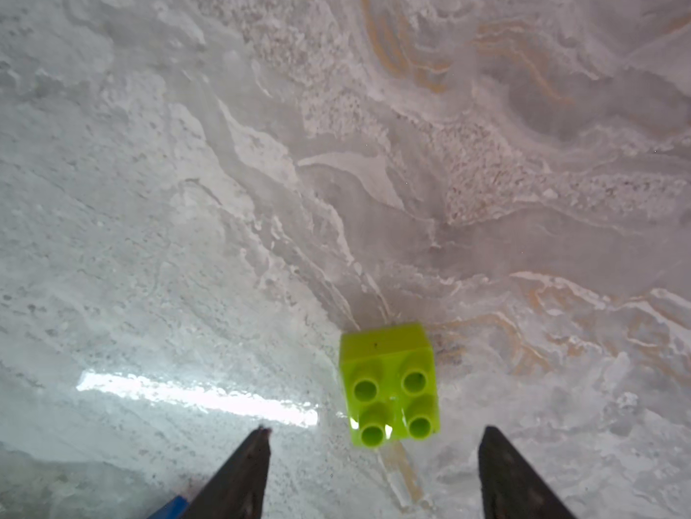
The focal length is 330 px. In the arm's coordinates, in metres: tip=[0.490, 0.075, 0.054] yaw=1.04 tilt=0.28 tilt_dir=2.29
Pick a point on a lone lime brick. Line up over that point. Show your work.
Lone lime brick: pixel (387, 378)
Going straight down, the gripper lands at: (367, 413)
Offset right in the image ≈ 0.007 m
Offset up in the image ≈ 0.010 m
Image right, in the arm's axes = (cos(yaw), sin(yaw)) = (cos(1.04), sin(1.04)) = (0.506, 0.862)
Image up, in the arm's axes = (-sin(yaw), cos(yaw)) = (-0.862, 0.506)
Move = offset right · image right + offset up · image up = 0.007 · (0.506, 0.862) + 0.010 · (-0.862, 0.506) = (-0.005, 0.011) m
Goal = tip + move = (0.490, 0.075) + (-0.005, 0.011) = (0.485, 0.086) m
Length of the move = √((-0.005)² + 0.011²) = 0.012 m
Lined up before the move (within 0.02 m)? 0.012 < 0.02, so yes
